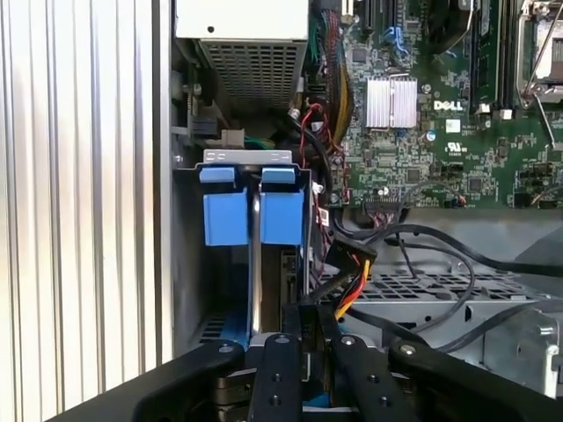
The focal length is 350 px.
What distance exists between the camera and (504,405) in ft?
0.25

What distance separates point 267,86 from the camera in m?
0.23

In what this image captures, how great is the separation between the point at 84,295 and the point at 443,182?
356 mm

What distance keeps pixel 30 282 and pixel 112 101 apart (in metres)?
0.19

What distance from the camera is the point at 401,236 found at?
12.83 inches

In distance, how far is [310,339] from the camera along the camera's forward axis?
144 millimetres

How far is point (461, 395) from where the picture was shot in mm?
86

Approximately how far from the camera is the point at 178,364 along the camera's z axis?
0.323ft

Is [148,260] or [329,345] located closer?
[329,345]

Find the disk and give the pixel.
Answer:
(255,263)

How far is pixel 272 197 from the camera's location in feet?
0.57

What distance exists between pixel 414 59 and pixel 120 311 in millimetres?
362

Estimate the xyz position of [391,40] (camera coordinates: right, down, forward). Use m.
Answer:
(0.095, -0.151, 0.298)

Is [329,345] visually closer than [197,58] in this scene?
Yes

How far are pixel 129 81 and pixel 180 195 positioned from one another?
0.677 feet

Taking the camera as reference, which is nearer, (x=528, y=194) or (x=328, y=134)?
(x=328, y=134)

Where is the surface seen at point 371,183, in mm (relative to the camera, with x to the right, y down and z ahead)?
(80, -29, 312)

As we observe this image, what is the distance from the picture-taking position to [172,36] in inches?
6.39
